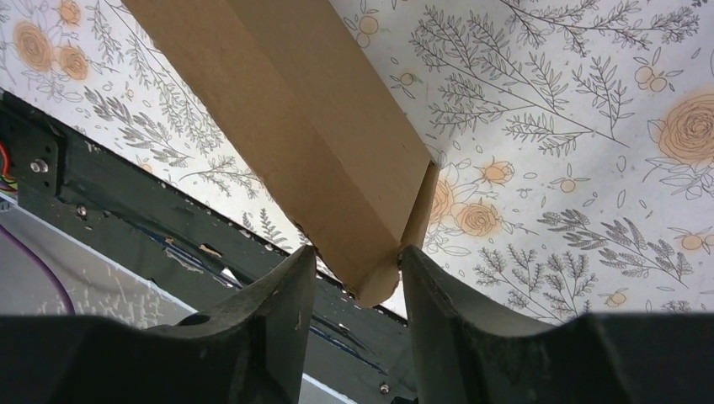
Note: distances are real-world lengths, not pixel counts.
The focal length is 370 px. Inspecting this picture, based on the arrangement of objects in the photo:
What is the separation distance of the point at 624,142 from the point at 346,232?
0.205 meters

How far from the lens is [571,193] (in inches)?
9.80

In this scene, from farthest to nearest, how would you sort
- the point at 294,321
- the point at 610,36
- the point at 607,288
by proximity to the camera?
the point at 607,288
the point at 610,36
the point at 294,321

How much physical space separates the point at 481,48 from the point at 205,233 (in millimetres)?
280

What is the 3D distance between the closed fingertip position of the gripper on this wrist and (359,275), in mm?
15

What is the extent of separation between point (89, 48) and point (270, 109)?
281 millimetres

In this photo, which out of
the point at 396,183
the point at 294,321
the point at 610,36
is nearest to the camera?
the point at 294,321

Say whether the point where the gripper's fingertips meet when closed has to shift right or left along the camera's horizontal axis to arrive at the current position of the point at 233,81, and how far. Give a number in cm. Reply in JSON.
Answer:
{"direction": "left", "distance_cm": 4.0}

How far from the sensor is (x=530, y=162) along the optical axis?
9.75 inches

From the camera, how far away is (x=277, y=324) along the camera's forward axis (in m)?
0.082

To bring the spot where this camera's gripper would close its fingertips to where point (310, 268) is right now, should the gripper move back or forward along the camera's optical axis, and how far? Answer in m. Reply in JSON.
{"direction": "back", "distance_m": 0.018}

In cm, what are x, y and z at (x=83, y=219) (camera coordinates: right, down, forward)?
(-28.3, 1.3, 36.9)

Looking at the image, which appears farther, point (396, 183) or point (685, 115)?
point (685, 115)

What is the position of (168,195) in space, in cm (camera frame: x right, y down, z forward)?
(-17.8, -1.0, 33.6)

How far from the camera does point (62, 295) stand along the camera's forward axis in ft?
1.395

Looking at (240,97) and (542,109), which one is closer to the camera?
(240,97)

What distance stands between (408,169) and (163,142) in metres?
0.232

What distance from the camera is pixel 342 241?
0.433 feet

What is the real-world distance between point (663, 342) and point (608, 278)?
0.284 metres

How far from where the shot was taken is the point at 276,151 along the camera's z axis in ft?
0.404

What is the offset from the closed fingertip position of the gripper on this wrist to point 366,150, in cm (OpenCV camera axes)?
(0.3, -4.2, 0.7)

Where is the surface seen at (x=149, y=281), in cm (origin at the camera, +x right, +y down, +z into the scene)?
(-22.4, 8.0, 38.3)

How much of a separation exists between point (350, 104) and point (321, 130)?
0.048 metres

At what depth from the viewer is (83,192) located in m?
0.360

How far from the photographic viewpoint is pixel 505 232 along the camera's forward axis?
0.272 metres

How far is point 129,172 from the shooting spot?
33.8cm

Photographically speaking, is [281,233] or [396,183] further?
[281,233]
